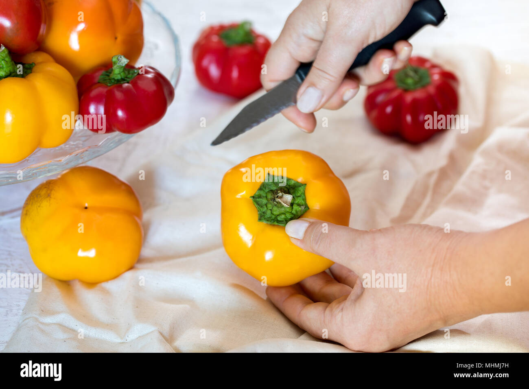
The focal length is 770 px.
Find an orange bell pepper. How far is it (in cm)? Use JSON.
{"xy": [276, 208], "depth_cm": 50.6}
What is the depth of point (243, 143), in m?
0.685
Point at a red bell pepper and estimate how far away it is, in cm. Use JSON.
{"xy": [123, 97], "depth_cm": 51.5}
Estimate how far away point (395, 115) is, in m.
0.691
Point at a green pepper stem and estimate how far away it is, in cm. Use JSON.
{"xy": [280, 200], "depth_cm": 50.5}
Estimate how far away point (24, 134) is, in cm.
48.0
